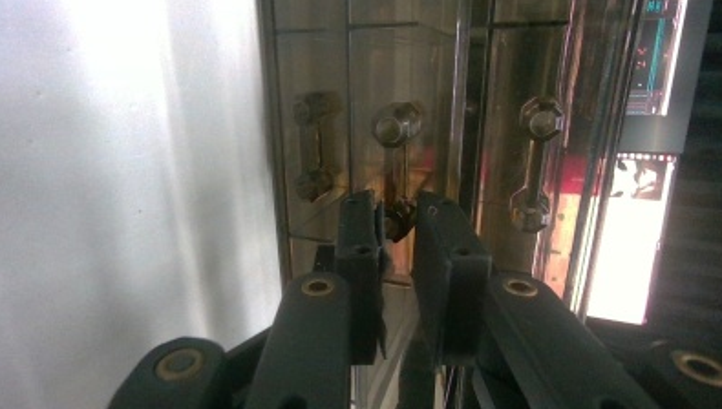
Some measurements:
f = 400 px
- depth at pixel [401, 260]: 119mm
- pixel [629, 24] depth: 96mm
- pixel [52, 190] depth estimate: 75mm
